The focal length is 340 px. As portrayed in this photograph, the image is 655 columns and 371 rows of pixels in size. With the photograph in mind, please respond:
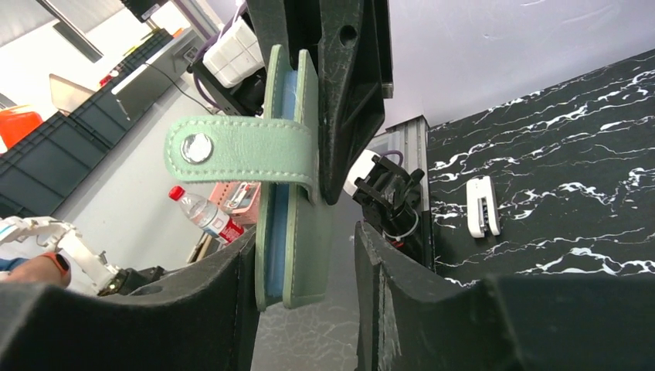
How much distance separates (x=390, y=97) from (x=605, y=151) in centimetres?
44.8

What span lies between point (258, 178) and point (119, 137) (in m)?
2.507

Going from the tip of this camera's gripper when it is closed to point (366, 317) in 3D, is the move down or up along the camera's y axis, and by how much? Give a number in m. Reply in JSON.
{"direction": "down", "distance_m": 0.021}

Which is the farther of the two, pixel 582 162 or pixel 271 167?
pixel 582 162

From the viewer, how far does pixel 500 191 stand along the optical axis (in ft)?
1.753

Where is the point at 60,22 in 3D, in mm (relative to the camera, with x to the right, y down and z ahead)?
(-1922, -1193, 2381)

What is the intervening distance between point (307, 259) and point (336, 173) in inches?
1.92

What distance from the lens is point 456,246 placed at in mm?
514

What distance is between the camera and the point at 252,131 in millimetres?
102

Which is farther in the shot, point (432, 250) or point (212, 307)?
point (432, 250)

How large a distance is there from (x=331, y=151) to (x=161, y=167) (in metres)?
2.506

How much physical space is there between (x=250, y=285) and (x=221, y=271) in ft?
0.076

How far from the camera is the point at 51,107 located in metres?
2.038

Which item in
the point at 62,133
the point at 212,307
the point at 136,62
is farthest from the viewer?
the point at 136,62

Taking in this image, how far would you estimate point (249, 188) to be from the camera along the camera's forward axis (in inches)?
36.01

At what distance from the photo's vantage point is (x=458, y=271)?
0.484 m

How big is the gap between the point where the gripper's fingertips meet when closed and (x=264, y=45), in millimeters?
94

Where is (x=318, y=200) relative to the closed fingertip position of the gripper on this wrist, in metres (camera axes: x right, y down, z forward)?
(0.004, -0.012, 0.001)

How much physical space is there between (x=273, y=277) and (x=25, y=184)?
2.210m

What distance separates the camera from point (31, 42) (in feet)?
7.167

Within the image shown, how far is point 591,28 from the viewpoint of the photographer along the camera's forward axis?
584mm

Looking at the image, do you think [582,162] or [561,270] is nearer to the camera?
[561,270]

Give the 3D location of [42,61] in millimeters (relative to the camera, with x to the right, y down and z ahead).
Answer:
(-1884, -842, 2189)

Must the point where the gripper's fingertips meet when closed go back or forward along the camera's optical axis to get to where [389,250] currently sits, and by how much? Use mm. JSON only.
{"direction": "back", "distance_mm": 46}

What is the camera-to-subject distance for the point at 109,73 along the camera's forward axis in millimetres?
2494

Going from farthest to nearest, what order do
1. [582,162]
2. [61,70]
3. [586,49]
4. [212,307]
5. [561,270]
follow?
[61,70] > [586,49] > [582,162] > [561,270] > [212,307]

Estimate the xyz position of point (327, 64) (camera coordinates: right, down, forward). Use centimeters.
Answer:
(0.0, -6.0, 16.0)
